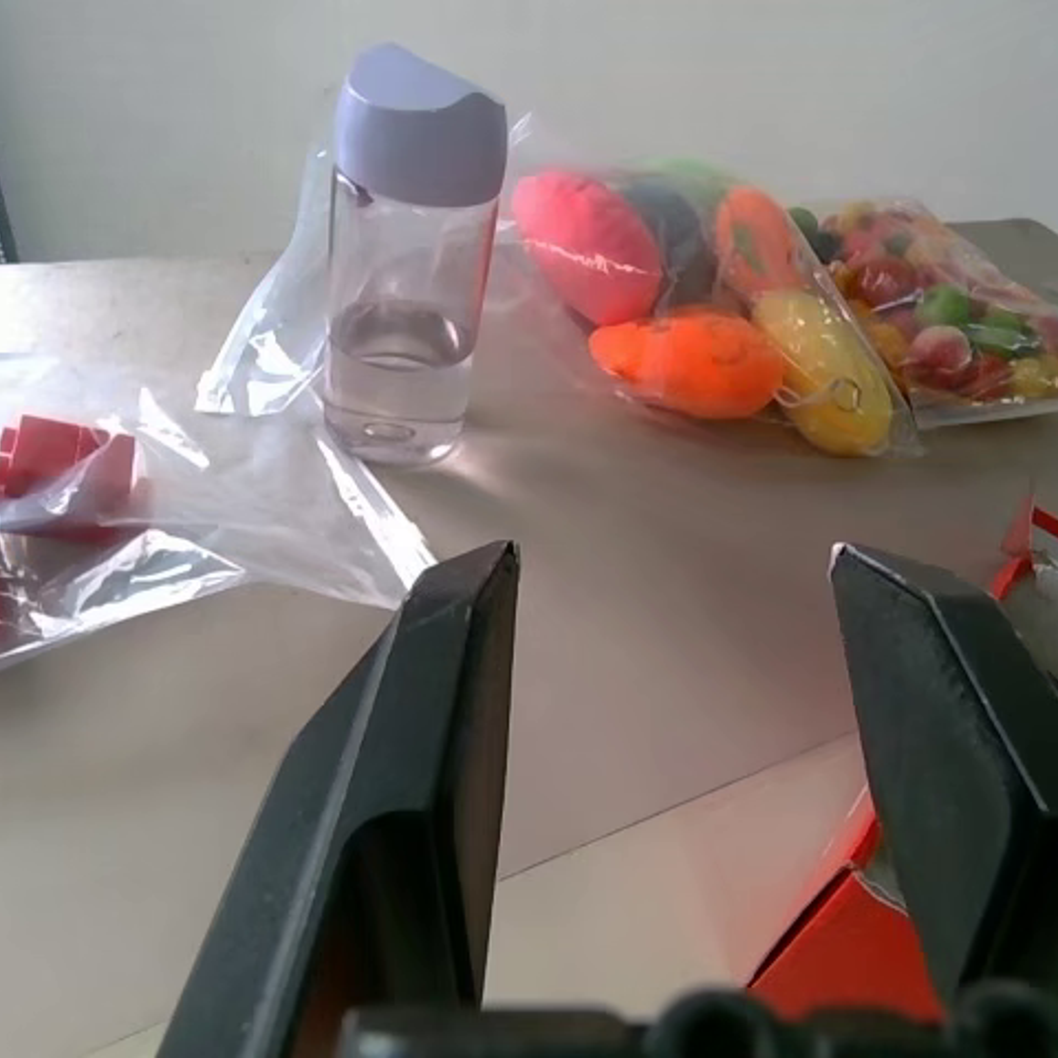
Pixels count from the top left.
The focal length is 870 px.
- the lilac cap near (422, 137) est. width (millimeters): 54
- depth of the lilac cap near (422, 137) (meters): 0.256
